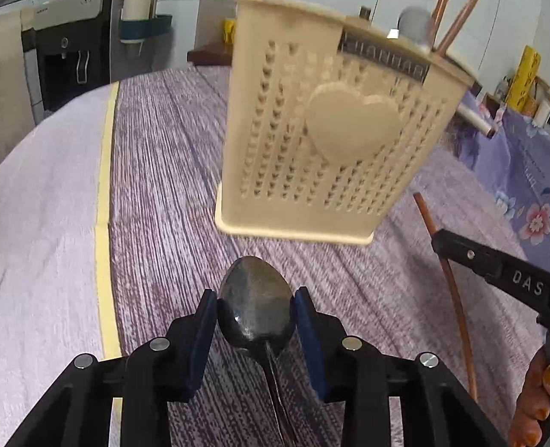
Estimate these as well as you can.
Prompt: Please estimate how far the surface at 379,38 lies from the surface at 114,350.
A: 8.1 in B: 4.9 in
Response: A

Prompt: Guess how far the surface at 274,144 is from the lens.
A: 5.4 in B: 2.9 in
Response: A

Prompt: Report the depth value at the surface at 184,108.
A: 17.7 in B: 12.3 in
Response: B

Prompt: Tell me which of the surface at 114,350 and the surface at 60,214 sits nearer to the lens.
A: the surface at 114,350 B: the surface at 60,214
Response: A

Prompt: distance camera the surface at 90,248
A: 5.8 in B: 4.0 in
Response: A

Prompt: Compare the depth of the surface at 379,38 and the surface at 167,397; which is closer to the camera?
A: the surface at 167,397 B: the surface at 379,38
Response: A

